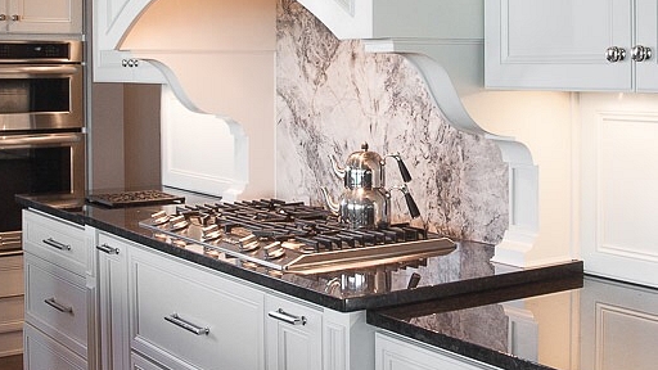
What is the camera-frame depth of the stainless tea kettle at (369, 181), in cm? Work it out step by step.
Opposite edges: (323, 196), (413, 196)
Physical span across the line of sight ≈ 22.2 cm
Apparent span = 413 − 323 = 90 px
Focal length ≈ 1100 px
Distance from the camera = focal length × physical span ÷ apparent span = 1100 × 22.2 ÷ 90 = 271.3 cm
